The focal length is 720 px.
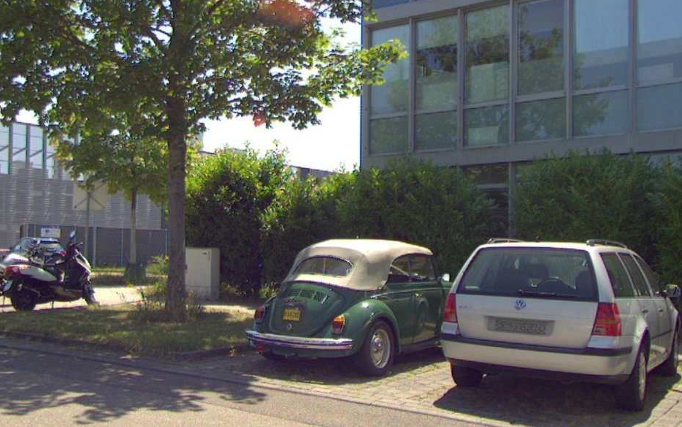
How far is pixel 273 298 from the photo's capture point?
26.3 ft

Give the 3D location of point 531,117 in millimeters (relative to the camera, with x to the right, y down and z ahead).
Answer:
(4171, -2054, 17136)

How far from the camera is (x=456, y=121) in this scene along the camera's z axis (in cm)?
1786

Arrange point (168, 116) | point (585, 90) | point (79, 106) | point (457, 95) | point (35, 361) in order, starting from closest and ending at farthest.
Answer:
1. point (35, 361)
2. point (168, 116)
3. point (79, 106)
4. point (585, 90)
5. point (457, 95)

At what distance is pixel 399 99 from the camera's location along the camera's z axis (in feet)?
61.6

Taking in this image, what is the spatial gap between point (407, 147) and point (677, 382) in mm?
10581

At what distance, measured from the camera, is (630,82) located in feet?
53.6

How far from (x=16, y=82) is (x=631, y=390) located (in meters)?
8.72

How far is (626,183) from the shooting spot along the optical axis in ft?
42.4

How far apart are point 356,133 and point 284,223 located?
4.89 metres

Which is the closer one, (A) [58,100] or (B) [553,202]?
(A) [58,100]

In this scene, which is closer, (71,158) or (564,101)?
(564,101)

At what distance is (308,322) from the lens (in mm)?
7777

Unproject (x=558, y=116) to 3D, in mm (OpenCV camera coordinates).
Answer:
(4675, -2035, 16951)

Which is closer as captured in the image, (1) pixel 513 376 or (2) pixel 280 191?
(1) pixel 513 376

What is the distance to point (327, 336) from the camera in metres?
7.56

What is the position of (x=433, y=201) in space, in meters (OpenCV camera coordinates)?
(1.64, -0.21, 13.67)

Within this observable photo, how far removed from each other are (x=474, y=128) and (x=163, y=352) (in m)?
11.4

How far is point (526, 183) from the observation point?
46.5 ft

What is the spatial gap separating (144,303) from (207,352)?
310cm

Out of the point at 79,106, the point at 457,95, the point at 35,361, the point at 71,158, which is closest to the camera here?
the point at 35,361

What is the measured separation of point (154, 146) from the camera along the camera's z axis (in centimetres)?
2157

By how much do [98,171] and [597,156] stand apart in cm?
1380
